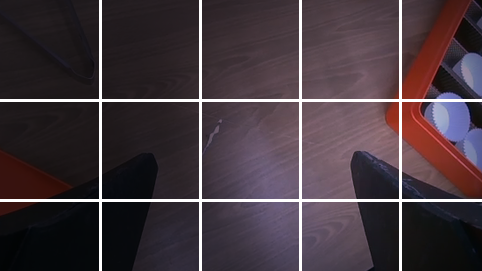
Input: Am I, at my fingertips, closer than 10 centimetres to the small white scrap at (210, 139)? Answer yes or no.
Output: No.
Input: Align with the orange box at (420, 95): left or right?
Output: Right.
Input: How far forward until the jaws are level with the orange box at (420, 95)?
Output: About 23.2 centimetres.
